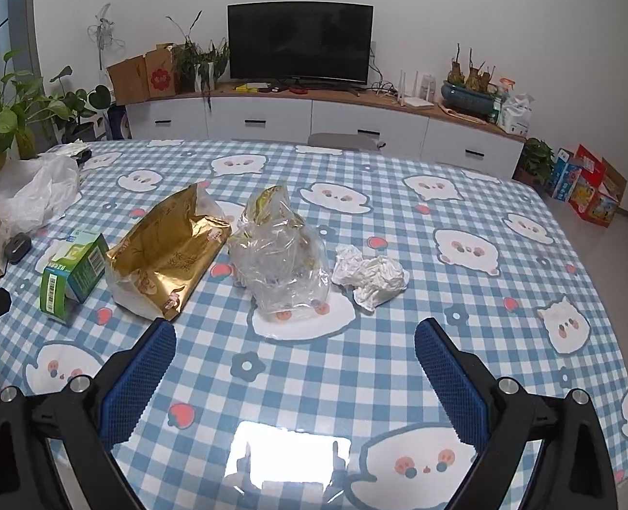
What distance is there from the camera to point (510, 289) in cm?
31.9

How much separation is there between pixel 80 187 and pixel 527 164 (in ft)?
6.33

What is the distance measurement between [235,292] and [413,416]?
209 millimetres

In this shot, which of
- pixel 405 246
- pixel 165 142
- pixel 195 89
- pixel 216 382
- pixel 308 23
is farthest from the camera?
pixel 195 89

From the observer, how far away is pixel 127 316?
26.2cm

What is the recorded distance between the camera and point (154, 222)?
10.49 inches

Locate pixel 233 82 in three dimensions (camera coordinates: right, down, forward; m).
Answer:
(-0.440, -0.964, 1.423)

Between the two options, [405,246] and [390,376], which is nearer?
[390,376]

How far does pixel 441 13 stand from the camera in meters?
1.02

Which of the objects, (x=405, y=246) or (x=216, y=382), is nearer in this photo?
(x=216, y=382)

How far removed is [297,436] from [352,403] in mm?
53

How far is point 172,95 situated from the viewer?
130.4 centimetres

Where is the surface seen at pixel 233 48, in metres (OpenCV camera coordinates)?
(-0.404, -1.069, 1.235)

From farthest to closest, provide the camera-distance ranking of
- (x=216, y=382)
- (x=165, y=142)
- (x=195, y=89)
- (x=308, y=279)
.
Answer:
(x=195, y=89), (x=165, y=142), (x=308, y=279), (x=216, y=382)

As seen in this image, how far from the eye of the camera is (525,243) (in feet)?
1.27

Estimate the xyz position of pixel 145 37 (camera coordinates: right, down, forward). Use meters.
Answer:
(-1.031, -1.339, 1.262)

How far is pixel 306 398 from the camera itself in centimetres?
22.5

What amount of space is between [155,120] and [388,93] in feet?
4.34

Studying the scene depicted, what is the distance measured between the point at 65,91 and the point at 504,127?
2.85 meters

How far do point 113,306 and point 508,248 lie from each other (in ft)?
1.71

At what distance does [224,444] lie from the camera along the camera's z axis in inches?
7.47

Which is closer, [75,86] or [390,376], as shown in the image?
[390,376]

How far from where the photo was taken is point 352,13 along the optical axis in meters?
1.06
